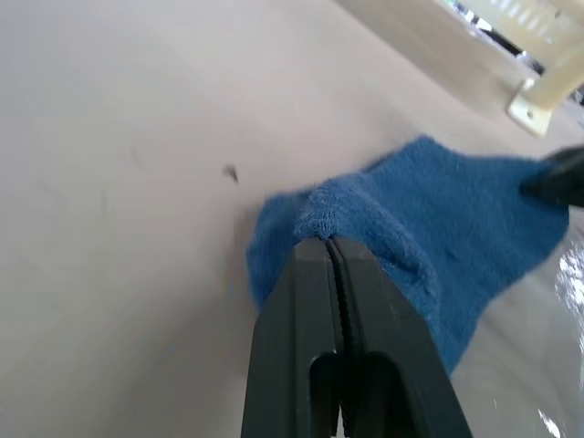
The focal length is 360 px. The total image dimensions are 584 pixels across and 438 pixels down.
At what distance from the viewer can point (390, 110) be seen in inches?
9.22

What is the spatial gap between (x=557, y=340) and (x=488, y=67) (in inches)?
12.57

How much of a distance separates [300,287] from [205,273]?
0.056 m

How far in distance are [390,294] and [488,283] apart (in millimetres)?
117

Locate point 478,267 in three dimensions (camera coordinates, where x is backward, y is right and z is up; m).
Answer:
(-0.163, 0.086, -0.022)

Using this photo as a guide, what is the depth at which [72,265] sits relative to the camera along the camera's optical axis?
0.101 metres

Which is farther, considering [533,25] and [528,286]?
[533,25]

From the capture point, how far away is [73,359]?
88 mm

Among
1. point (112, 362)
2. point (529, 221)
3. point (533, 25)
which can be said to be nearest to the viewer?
point (112, 362)

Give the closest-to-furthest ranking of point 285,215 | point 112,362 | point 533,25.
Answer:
1. point 112,362
2. point 285,215
3. point 533,25

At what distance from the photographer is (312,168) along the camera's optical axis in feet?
0.556

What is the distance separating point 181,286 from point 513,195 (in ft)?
0.567

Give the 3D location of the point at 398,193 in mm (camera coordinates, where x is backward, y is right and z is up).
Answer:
(-174, 52, 13)

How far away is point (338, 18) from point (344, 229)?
0.827ft

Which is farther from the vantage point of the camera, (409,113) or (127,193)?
(409,113)

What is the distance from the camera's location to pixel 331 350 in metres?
0.057

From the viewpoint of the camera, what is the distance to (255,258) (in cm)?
12.4

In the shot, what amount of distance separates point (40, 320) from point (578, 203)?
23.3 cm

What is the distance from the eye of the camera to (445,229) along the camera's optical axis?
16.9 cm

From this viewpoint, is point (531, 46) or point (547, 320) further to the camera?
point (531, 46)

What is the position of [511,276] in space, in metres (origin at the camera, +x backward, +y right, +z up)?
(-0.169, 0.104, -0.027)

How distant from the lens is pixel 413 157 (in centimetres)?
19.4

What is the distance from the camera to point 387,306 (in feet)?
0.218
